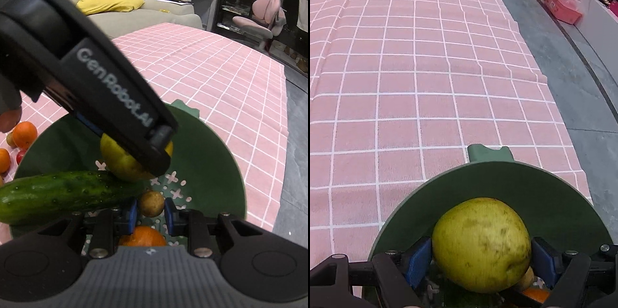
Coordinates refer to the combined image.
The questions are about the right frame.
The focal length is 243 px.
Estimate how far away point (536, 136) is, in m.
0.307
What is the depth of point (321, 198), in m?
0.190
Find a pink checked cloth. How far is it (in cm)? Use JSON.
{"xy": [352, 97], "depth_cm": 23.9}
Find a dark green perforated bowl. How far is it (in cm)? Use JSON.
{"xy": [564, 201], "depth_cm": 19.3}
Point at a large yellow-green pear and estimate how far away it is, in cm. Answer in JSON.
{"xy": [481, 244], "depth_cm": 12.5}
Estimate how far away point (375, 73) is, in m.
0.262
